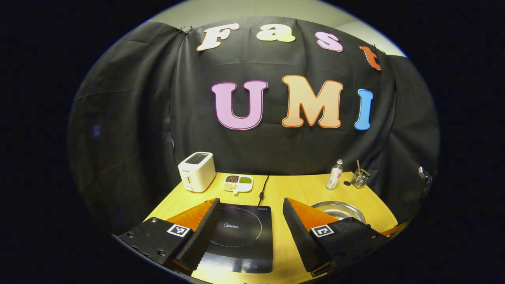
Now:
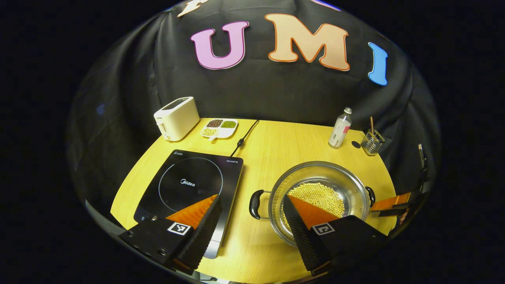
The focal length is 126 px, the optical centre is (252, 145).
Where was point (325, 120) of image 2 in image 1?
[321, 169]
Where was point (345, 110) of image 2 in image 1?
[338, 162]
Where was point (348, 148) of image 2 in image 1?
[342, 187]
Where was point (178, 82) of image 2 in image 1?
[194, 134]
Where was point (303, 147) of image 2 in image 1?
[308, 193]
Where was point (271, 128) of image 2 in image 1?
[280, 182]
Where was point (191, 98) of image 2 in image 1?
[211, 155]
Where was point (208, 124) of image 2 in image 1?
[227, 179]
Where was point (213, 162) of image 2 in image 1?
[247, 210]
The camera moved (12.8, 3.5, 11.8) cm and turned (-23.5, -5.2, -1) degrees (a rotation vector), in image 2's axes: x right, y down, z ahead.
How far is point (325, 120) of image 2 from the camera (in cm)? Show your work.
In image 1: (321, 169)
Lens distortion: too large to triangulate
Estimated depth ≈ 53.1 cm
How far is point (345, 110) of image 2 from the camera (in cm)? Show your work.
In image 1: (338, 162)
Lens distortion: too large to triangulate
Estimated depth ≈ 33.0 cm
